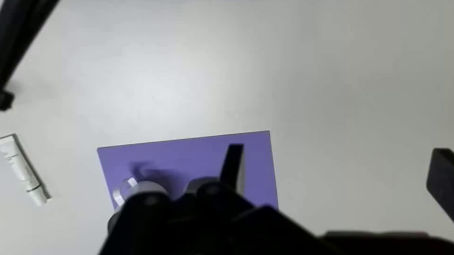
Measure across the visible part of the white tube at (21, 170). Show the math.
Physical size ≈ 14.5 cm
Endpoints: (3, 136), (40, 205)
Apparent size = √((40 − 3)² + (205 − 136)²) = 78 px
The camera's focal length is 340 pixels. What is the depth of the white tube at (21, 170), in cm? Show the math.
Depth = focal length × physical size / apparent size = 340 × 14.5 / 78 = 63.2 cm
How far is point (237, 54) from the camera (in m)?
0.59
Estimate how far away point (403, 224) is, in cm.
75.5
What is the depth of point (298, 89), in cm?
62.6
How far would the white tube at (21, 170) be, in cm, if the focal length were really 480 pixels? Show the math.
Depth = focal length × physical size / apparent size = 480 × 14.5 / 78 = 89.2 cm
